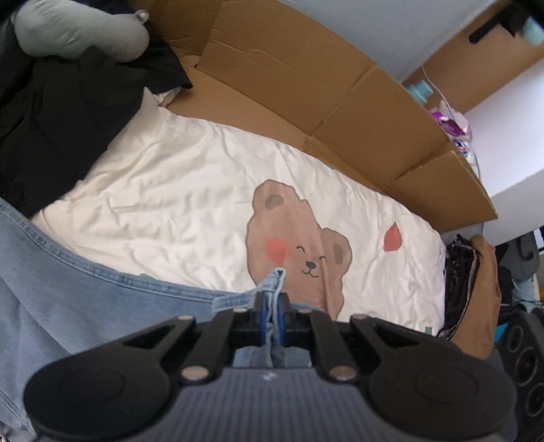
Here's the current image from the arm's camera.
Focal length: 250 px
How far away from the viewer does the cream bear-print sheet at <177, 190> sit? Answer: approx. 31.0 cm
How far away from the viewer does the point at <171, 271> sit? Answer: approx. 27.8 cm
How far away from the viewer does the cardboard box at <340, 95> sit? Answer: approx. 41.5 cm
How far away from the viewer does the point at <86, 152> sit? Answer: approx. 23.1 cm
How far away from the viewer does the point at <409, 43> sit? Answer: approx. 30.3 cm
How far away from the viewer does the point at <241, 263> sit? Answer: approx. 32.0 cm
